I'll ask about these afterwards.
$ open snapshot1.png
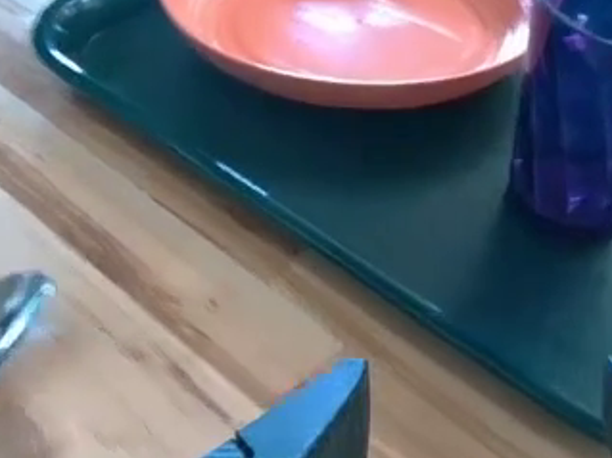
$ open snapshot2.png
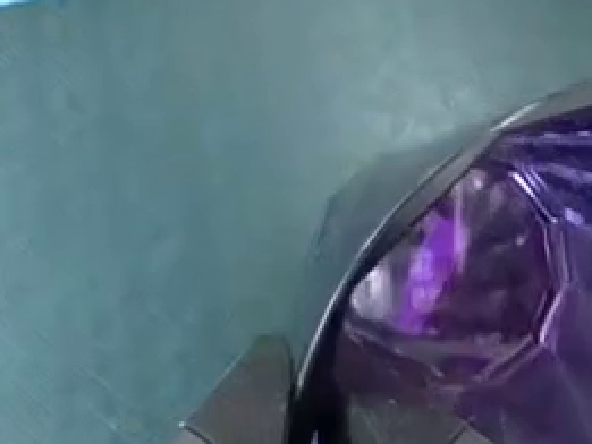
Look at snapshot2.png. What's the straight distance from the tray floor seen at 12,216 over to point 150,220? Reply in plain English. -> The distance is about 0.041 m.
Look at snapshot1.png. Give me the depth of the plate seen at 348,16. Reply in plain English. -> It's about 0.438 m away.
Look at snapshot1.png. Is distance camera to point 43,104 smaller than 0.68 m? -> yes
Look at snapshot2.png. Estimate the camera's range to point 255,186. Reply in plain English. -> It's roughly 0.203 m from the lens.
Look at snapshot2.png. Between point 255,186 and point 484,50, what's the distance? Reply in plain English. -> It comes to 0.072 m.
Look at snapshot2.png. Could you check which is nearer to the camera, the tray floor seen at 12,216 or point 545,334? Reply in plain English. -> The nearer one is point 545,334.
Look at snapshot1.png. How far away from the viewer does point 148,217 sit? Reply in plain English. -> 0.328 m.
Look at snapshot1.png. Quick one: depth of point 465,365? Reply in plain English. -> Looks like 0.255 m.
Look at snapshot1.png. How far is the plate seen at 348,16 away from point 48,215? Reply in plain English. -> About 0.232 m apart.
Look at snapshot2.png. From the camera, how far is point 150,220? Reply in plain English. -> Looks like 0.204 m.
